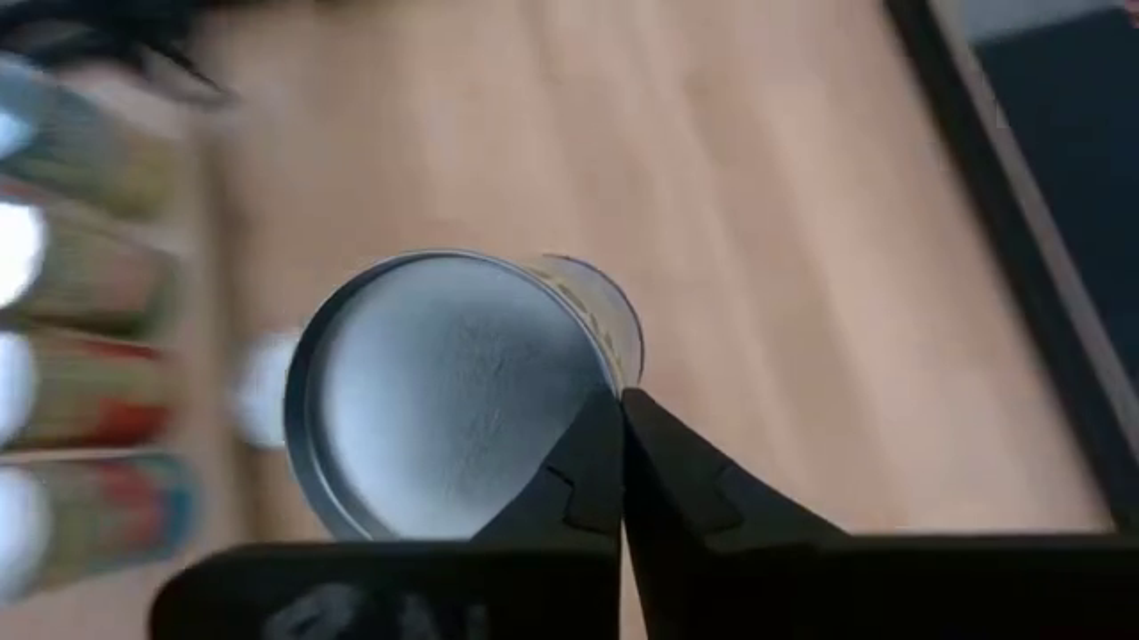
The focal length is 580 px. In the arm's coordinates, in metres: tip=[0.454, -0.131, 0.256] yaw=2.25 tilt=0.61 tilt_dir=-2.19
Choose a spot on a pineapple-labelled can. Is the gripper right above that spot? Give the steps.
Pineapple-labelled can: at (96, 514)
Going straight down, the gripper lands at: (665, 442)
Gap right in the picture ≈ -0.292 m
Gap up in the picture ≈ -0.040 m
Picture right, in the arm's axes = (cos(yaw), sin(yaw)) = (cos(2.25), sin(2.25)) = (-0.628, 0.778)
Picture up, in the arm's axes = (-sin(yaw), cos(yaw)) = (-0.778, -0.628)
Move = gap right × picture right + gap up × picture up = -0.292 × (-0.628, 0.778) + (-0.040) × (-0.778, -0.628) = (0.214, -0.202) m
New position = tip + move = (0.454, -0.131) + (0.214, -0.202) = (0.668, -0.333) m
Distance to move = √(0.214² + (-0.202)²) = 0.294 m
Lined up (within 0.02 m)? 0.294 ≥ 0.02, so no
